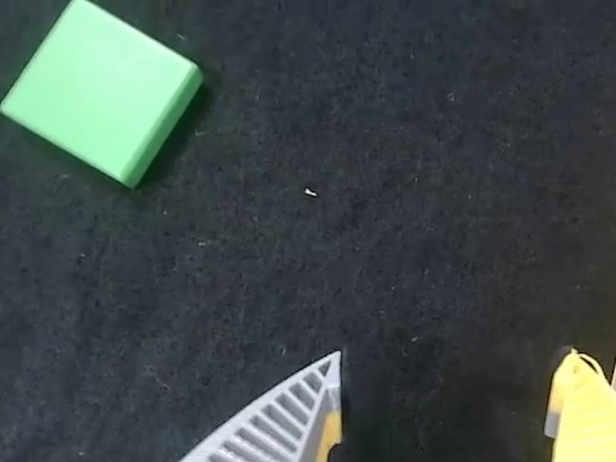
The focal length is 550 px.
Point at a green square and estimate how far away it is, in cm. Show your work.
Pixel: (105, 92)
Edges: (36, 52), (171, 131)
Size in pixels = sqrt((171 - 36)^2 + (131 - 52)^2) = 156 px
True size ≈ 3.8 cm
Distance = focal length * true size / size in pixels = 550 * 3.8 / 156 = 13.4 cm
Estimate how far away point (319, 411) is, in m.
0.108
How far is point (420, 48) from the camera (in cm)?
15.8
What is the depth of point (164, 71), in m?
0.143
